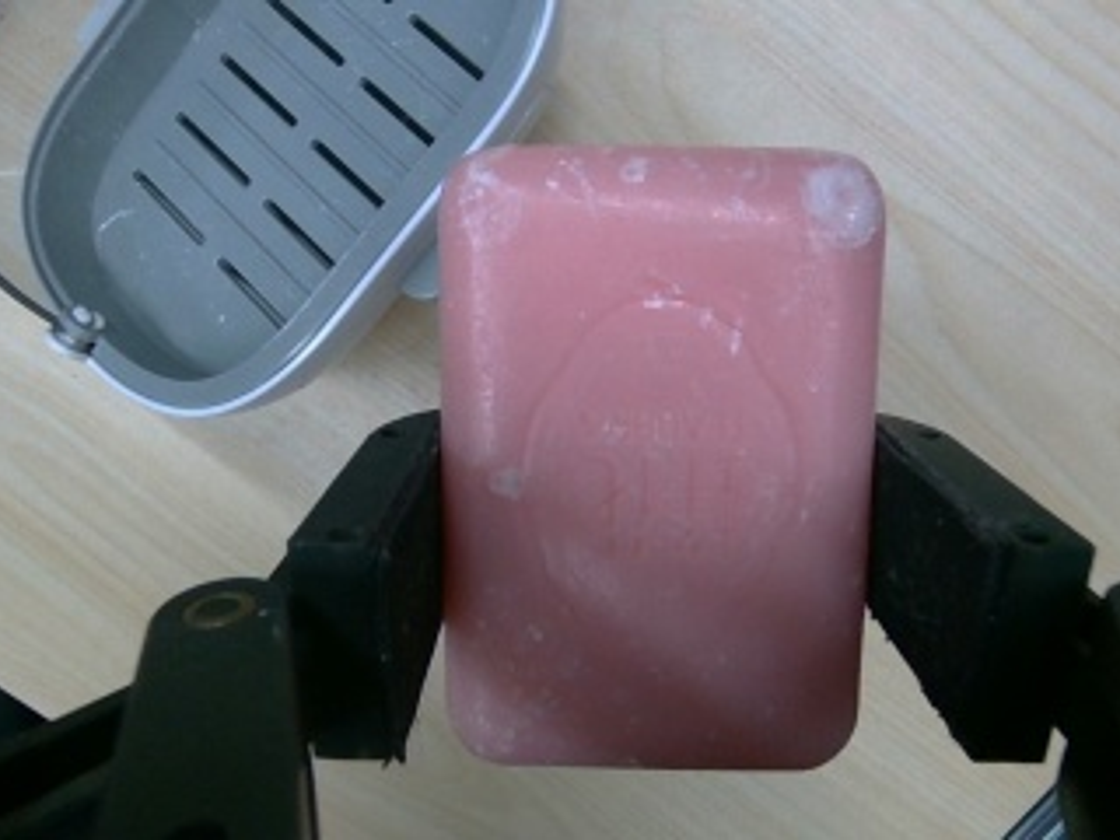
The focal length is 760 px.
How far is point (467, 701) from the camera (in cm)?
9.0
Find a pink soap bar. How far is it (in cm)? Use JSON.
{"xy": [663, 271], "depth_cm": 8.1}
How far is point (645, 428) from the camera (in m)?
0.083
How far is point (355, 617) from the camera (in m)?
0.070
